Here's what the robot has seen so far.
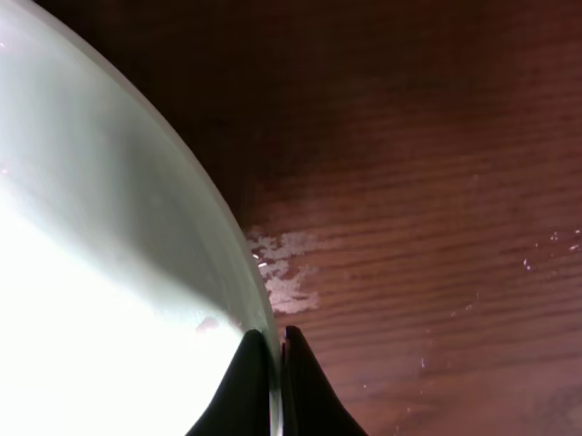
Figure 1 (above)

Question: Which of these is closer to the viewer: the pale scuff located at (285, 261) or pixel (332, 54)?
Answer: Pixel (332, 54).

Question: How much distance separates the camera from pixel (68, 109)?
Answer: Approx. 99 mm.

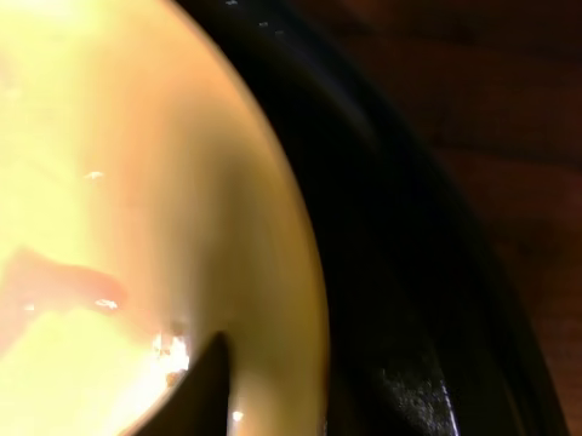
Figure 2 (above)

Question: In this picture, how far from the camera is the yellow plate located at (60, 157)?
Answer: Approx. 97 mm.

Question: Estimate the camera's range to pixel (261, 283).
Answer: Approx. 96 mm.

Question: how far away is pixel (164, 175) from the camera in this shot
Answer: Approx. 97 mm.

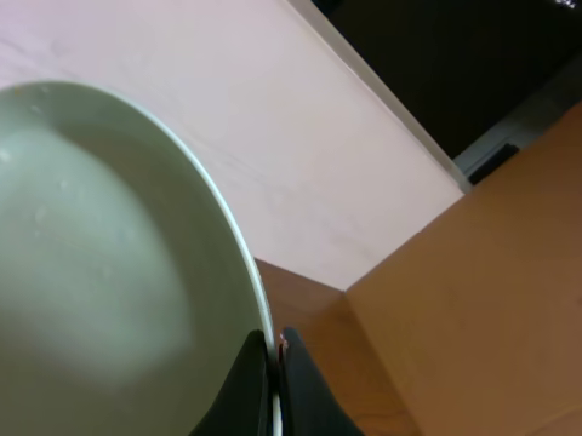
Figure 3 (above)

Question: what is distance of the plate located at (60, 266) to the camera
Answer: Approx. 118 mm.

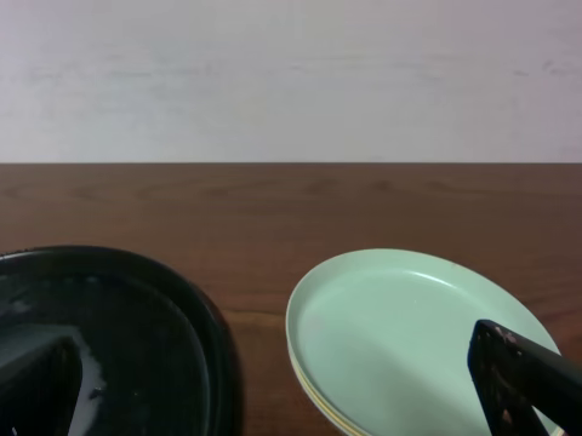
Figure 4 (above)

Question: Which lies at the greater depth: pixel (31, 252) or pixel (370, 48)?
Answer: Pixel (370, 48).

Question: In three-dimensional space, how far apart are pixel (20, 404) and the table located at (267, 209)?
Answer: Approx. 431 mm.

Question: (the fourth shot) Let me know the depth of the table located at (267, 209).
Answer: Approx. 499 mm.

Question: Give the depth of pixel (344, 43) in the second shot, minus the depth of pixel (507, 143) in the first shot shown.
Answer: -36 mm.

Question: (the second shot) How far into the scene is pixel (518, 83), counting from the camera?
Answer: Approx. 97 mm.

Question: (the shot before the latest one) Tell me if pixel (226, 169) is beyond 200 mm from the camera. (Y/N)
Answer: Y.

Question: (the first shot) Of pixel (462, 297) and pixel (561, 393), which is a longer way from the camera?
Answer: Pixel (561, 393).

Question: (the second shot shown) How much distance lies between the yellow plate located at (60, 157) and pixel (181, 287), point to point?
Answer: Approx. 46 mm.

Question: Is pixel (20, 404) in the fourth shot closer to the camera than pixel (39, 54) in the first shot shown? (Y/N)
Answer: Y.

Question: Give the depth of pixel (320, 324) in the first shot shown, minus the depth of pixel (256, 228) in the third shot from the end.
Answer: 52 mm.

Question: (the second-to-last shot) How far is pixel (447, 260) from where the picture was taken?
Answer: Approx. 775 mm.

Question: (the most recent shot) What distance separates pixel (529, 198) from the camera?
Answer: Approx. 523 mm.

